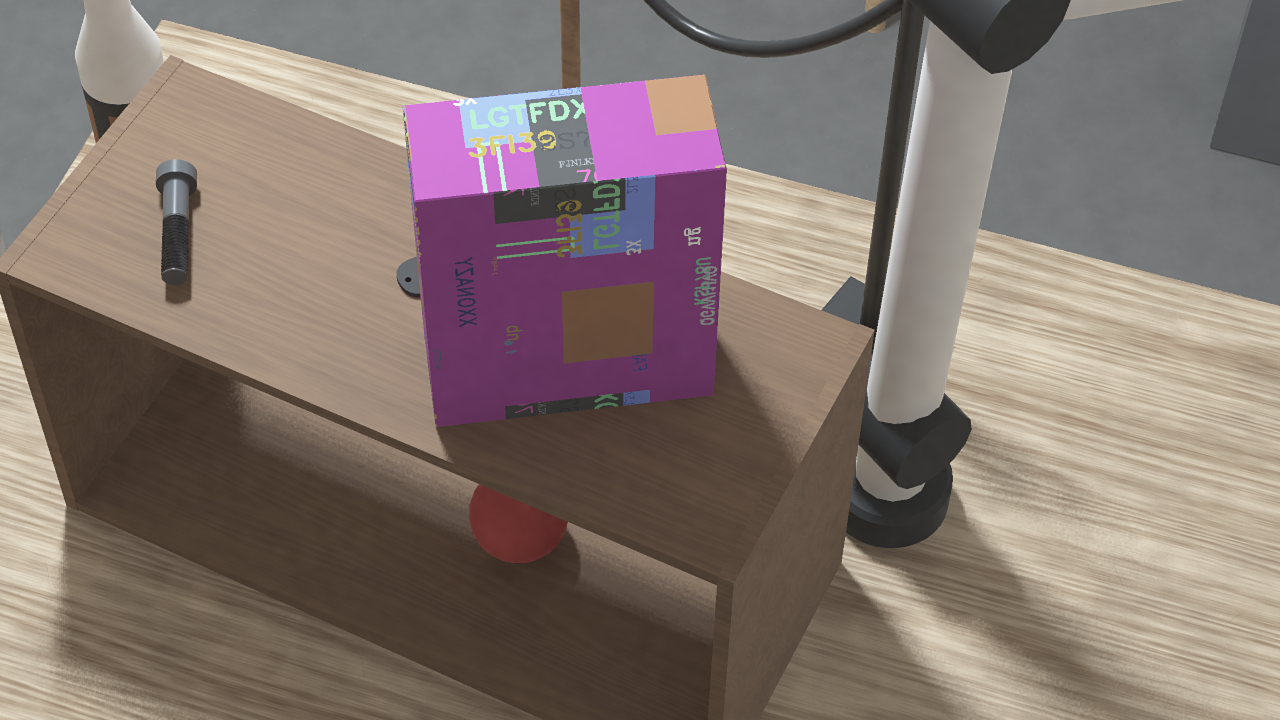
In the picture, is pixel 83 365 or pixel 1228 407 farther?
pixel 1228 407

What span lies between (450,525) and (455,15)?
64.50 inches

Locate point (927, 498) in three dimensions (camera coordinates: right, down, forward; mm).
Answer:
(192, 93, 1678)

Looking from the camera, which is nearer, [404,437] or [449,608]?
[404,437]

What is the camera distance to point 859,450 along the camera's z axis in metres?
1.667

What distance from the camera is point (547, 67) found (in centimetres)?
317.6

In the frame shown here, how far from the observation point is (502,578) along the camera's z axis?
1667 millimetres

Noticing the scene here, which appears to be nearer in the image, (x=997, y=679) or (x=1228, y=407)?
(x=997, y=679)

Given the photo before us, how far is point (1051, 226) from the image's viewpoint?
3.029 meters

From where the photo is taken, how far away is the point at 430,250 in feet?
4.294

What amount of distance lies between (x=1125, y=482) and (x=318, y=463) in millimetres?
555

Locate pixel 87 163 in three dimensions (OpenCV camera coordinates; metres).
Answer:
(-0.341, -0.121, 1.552)

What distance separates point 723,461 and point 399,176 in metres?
0.288

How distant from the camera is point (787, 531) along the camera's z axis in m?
1.465

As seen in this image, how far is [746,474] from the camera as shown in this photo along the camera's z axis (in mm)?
1420

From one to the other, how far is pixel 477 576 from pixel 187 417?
242 millimetres

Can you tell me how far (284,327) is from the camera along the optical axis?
58.20 inches
